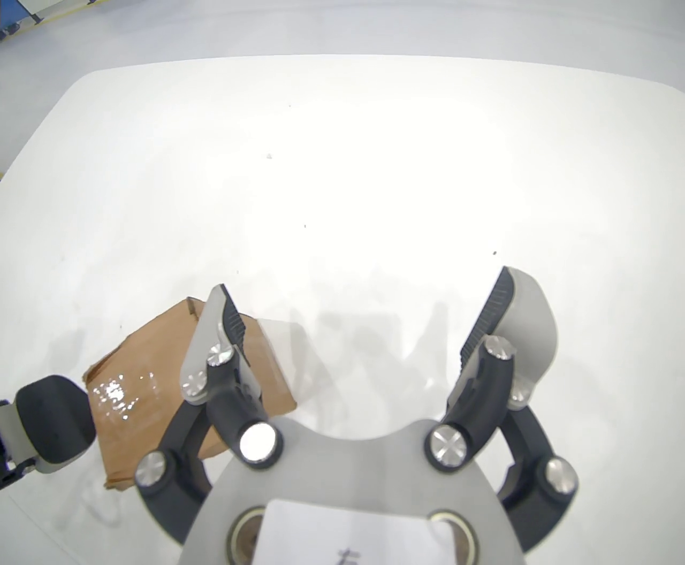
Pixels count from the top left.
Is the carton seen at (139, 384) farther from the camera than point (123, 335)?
nope
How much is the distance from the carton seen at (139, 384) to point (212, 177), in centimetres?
Around 23.6 centimetres.
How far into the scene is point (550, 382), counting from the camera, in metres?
Its depth is about 0.177 metres.
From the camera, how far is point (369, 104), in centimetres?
Estimated at 29.6 centimetres.
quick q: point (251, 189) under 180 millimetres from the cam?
nope
